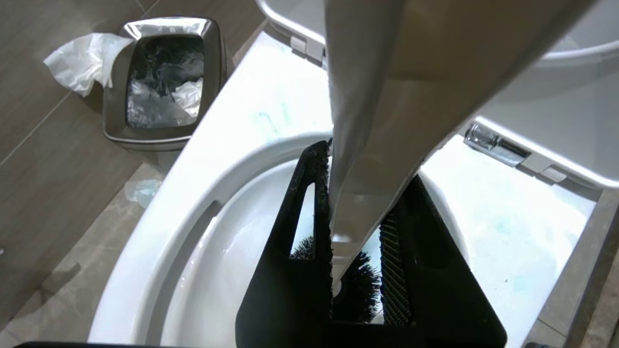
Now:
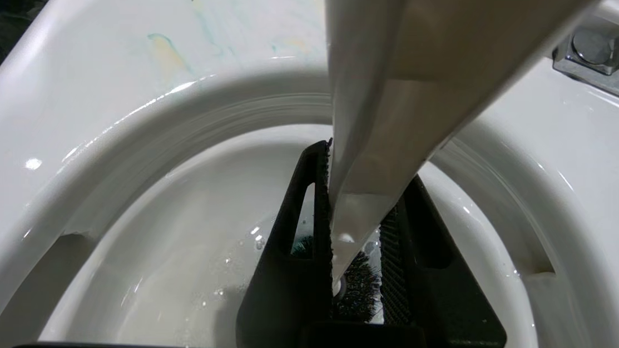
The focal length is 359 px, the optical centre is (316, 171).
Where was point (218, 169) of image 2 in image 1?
[284, 176]
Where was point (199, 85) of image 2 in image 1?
[280, 139]
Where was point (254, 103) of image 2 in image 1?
[305, 147]
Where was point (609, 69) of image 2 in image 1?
[490, 146]
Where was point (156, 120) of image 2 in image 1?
[259, 153]
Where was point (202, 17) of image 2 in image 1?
[284, 106]
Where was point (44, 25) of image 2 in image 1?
[217, 108]
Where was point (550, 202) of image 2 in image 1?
[446, 213]
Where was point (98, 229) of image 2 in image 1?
[226, 200]
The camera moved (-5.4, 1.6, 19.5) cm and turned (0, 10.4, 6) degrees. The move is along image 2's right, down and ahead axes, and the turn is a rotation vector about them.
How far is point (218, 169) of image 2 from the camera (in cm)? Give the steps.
Same point in image 1: (284, 176)
Lens distortion: small
With the camera's turn undone = (284, 176) rotated by (0, -10.4, -6) degrees = (217, 183)
Shift in y = 183 - 169 = 14 px
Pixels from centre = 183 - 171 = 12 px
Depth = (focal length * move down - pixels from centre * move ahead) / shift = (359 * 1.6 - 12 * 19.5) / 14 = (574.4 - 234) / 14 = 340.4 / 14 = 24.3 cm
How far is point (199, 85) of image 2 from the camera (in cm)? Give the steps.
Same point in image 1: (280, 139)
Lens distortion: small
With the camera's turn undone = (280, 139) rotated by (0, -10.4, -6) degrees = (209, 145)
Shift in y = 145 - 85 = 60 px
Pixels from centre = 145 - 171 = -26 px
Depth = (focal length * move down - pixels from centre * move ahead) / shift = (359 * 1.6 - (-26) * 19.5) / 60 = (574.4 - (-507)) / 60 = 1081.4 / 60 = 18.0 cm
